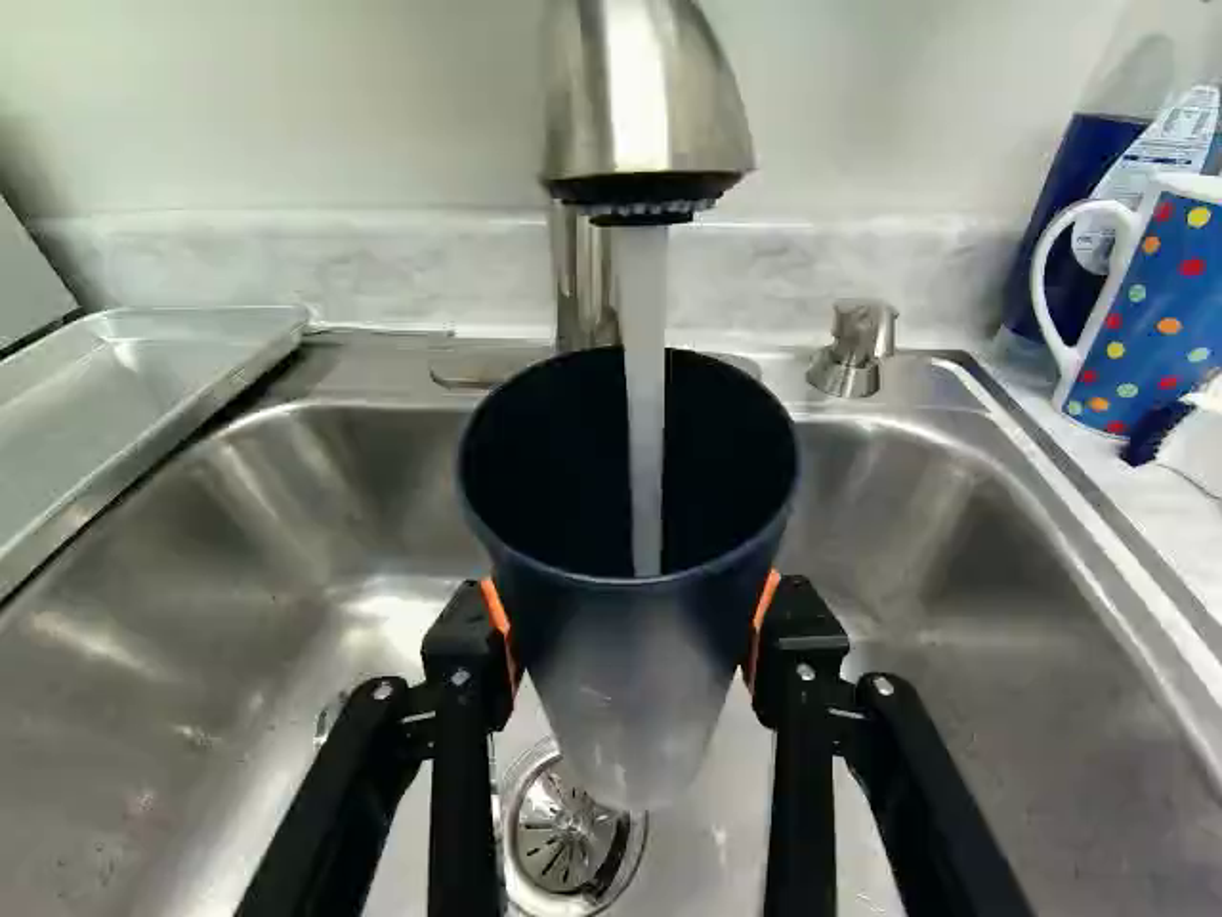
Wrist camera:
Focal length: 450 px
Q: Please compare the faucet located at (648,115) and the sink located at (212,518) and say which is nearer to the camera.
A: The faucet.
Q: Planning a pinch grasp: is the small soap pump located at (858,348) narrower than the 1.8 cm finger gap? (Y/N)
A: N.
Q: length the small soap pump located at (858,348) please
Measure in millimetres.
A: Approx. 69 mm.
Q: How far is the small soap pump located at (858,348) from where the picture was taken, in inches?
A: Approx. 12.7 in.
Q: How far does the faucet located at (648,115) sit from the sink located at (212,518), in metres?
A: Approx. 0.378 m.
